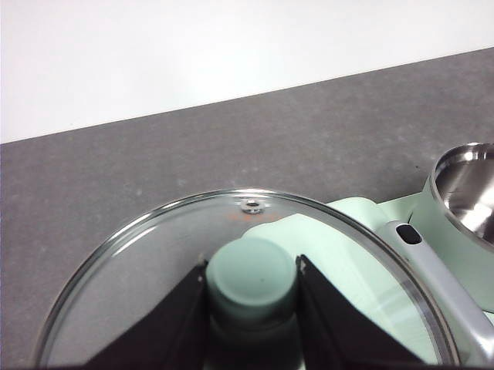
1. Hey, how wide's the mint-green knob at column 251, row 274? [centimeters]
2.6
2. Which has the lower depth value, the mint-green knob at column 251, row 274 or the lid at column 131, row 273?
mint-green knob
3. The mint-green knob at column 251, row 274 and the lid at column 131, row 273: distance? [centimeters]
7.7
